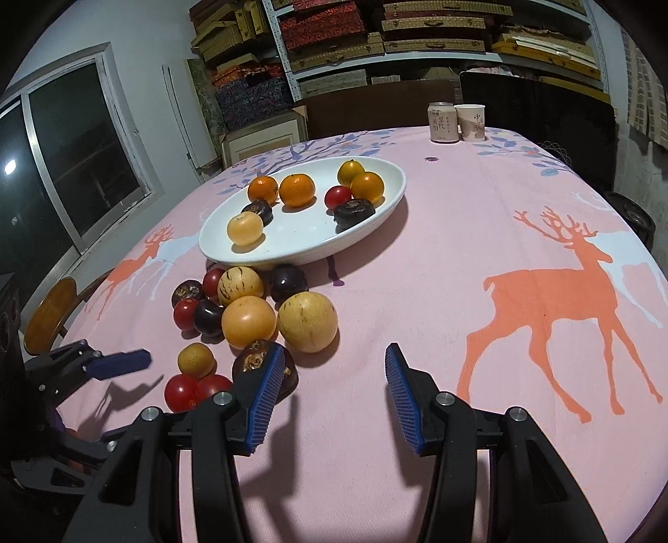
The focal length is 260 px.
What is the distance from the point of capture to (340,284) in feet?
0.698

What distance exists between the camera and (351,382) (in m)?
0.146

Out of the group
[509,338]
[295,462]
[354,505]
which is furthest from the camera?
[509,338]

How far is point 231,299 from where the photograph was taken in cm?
19.2

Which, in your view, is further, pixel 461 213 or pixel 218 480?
pixel 461 213

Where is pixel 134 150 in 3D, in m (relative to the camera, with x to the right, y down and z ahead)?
(-1.171, -0.778, 0.989)

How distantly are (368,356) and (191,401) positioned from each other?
11.8cm

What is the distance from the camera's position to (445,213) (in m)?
0.256

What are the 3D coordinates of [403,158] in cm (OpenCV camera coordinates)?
(12.2, -22.7, 41.4)

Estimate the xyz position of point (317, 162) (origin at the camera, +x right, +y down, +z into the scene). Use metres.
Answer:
(-0.030, -0.196, 0.379)

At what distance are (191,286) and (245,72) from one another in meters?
1.830

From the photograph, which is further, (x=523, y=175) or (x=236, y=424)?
(x=523, y=175)

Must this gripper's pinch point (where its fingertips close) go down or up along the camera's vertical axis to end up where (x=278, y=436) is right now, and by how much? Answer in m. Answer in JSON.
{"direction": "down", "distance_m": 0.051}

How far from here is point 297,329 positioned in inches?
5.88

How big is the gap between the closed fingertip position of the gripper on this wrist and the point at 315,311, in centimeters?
3.4

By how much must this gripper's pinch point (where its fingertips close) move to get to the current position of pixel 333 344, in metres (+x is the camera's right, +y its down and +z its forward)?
(-0.003, 0.004, 0.041)

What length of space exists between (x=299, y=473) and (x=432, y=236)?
22.2 centimetres

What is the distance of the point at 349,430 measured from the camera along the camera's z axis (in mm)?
124

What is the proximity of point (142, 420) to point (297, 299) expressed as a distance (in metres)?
0.113

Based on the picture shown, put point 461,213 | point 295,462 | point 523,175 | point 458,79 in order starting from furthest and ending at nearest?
point 458,79
point 523,175
point 461,213
point 295,462

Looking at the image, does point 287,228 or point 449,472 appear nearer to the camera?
point 449,472

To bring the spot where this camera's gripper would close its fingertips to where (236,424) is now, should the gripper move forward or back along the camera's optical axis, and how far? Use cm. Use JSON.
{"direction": "back", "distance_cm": 6.3}

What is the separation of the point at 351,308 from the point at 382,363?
5.3cm

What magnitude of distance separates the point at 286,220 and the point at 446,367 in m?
0.246

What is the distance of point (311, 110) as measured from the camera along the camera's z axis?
4.020 ft

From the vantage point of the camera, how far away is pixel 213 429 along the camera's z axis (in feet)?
0.197

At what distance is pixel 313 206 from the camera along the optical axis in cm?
31.5
